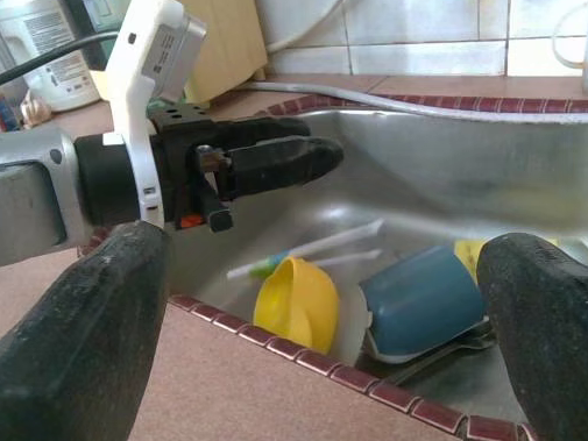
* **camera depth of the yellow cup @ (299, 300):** 35cm.
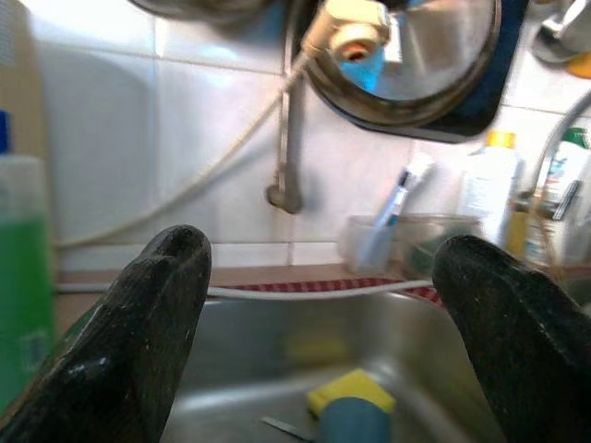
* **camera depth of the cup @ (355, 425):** 38cm.
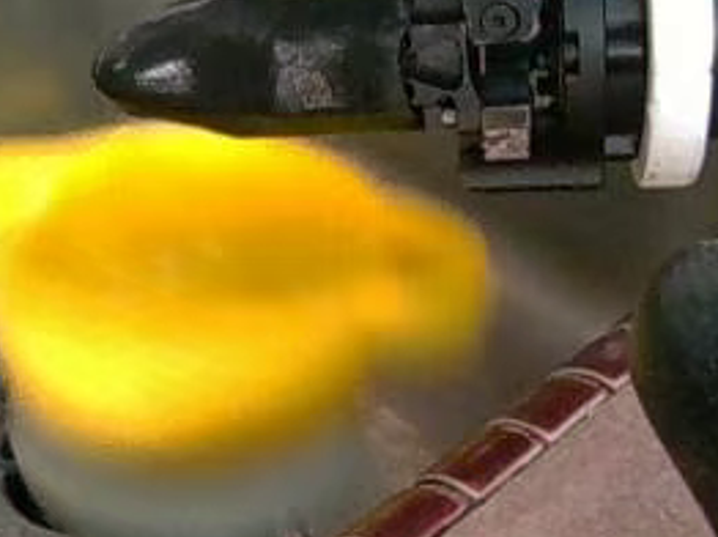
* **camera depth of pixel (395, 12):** 20cm.
